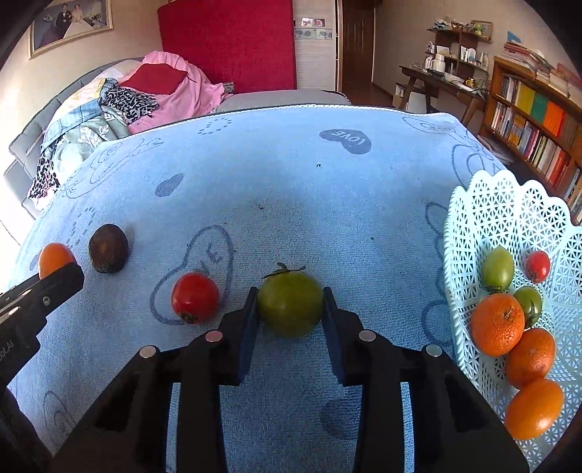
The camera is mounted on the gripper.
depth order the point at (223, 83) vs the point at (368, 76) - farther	point at (368, 76)
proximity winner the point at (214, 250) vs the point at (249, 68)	point at (214, 250)
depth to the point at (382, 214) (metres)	0.17
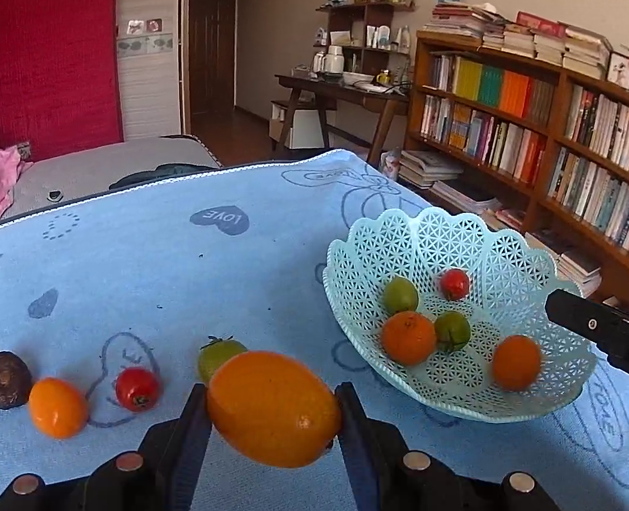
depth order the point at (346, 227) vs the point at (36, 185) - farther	point at (36, 185)
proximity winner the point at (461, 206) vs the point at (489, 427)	point at (489, 427)
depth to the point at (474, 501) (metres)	0.06
